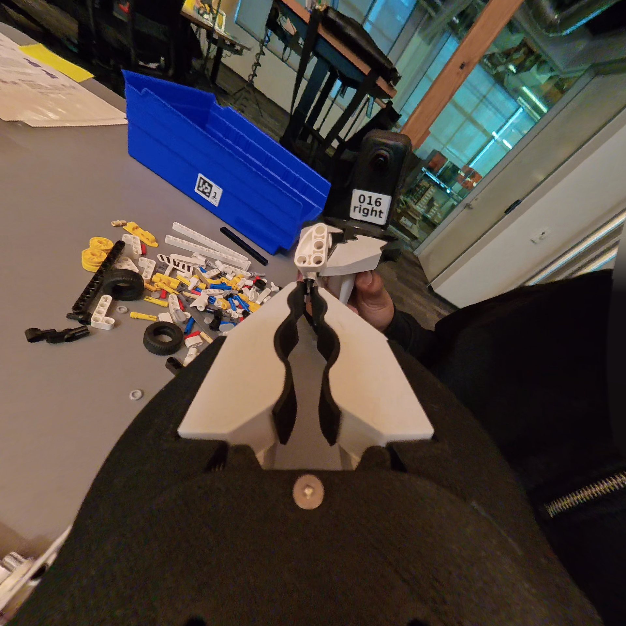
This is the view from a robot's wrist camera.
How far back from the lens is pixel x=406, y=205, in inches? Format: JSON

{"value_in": 182}

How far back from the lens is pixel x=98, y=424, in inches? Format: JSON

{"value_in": 7}

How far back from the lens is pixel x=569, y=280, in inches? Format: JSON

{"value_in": 12}

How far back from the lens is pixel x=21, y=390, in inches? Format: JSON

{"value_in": 7}

